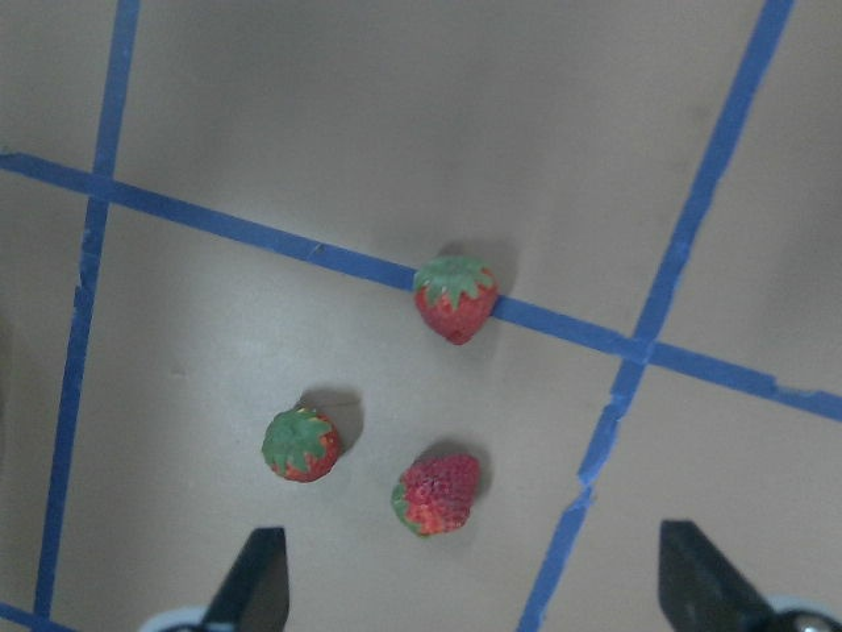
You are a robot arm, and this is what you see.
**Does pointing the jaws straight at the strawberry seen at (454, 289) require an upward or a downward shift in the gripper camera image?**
Up

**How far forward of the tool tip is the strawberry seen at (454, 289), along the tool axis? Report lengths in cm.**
~6.9 cm

